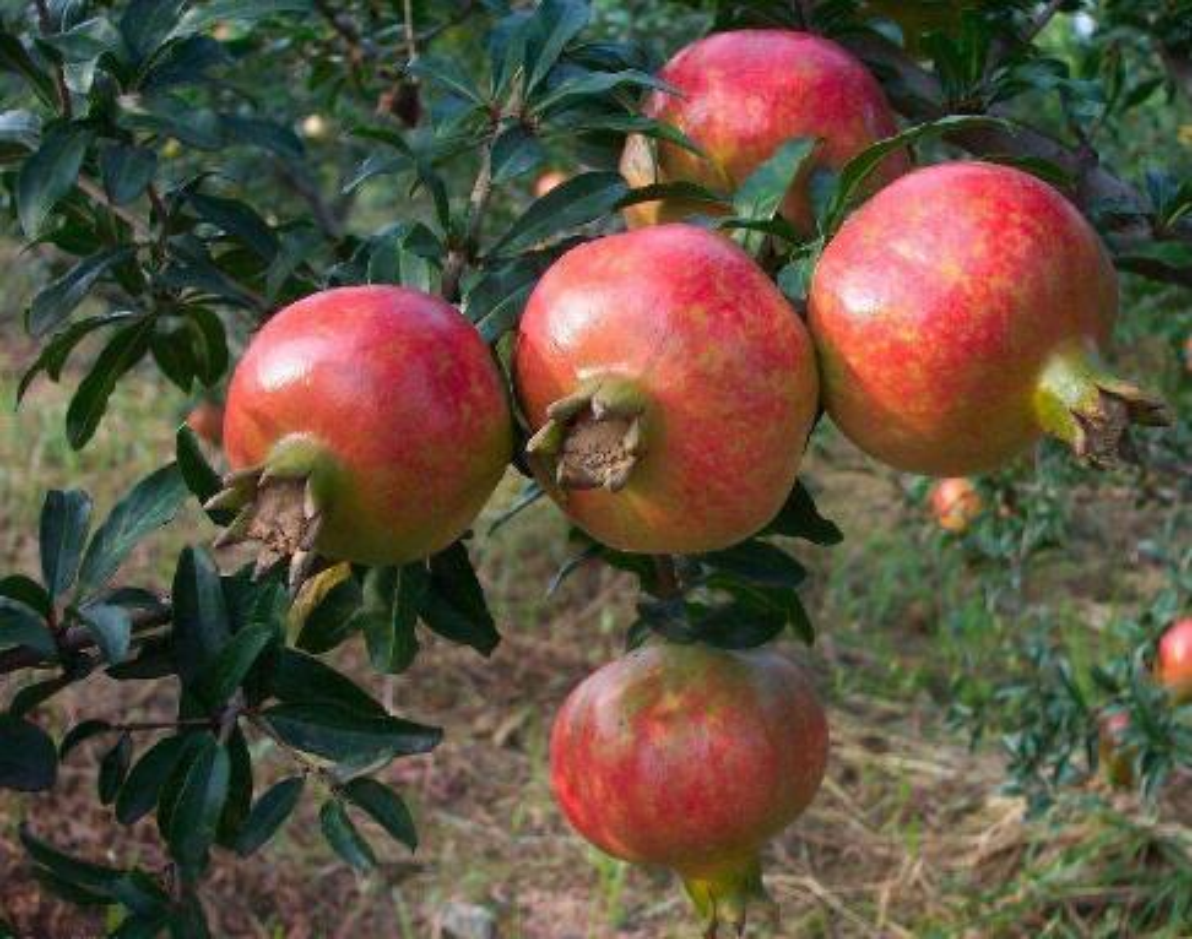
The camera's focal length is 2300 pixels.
From where the picture was taken, the ripe pomegranate near column 970, row 324 is about 656 mm away.
From the lens, the pomegranate calyx near column 275, row 511 is about 650 mm away.
In camera coordinates, the green leaf near column 886, row 150 has a depth of 705 mm.
The range from the camera to point column 972, row 258 is 658 mm.
A straight line from the pomegranate calyx near column 275, row 511 to the ripe pomegranate near column 970, row 324 would be 204 mm long.
